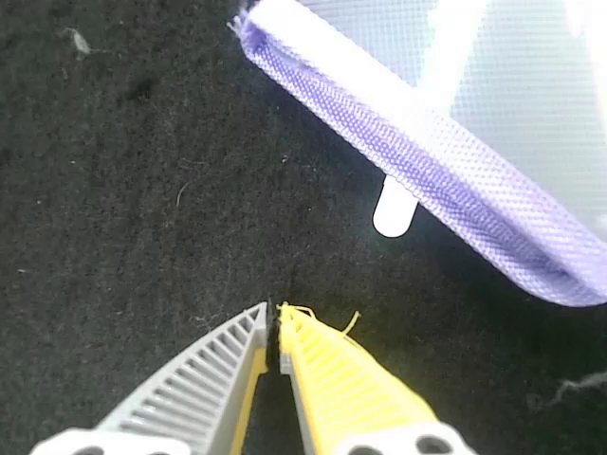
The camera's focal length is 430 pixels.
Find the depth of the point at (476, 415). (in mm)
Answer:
141 millimetres
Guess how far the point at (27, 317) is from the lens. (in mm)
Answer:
145 millimetres
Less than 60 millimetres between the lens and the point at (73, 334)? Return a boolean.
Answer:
false
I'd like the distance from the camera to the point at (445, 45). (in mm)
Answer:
152 millimetres
